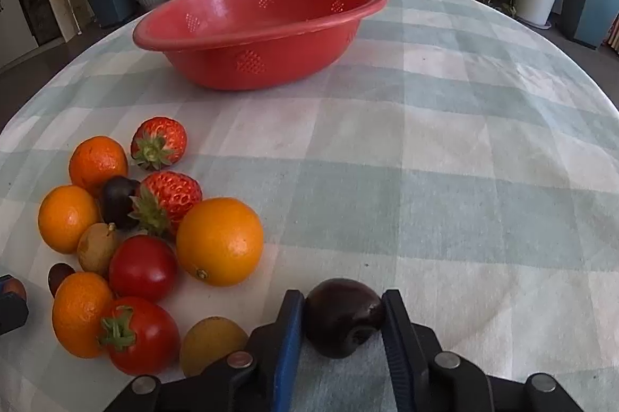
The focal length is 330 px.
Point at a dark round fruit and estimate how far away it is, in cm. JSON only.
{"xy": [344, 312], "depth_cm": 10.7}
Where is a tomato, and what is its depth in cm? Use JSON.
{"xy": [143, 266], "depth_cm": 11.5}
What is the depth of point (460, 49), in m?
0.258
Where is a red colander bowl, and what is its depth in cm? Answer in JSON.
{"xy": [217, 25], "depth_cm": 25.9}
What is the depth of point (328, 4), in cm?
25.6
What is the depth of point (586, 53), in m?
1.374
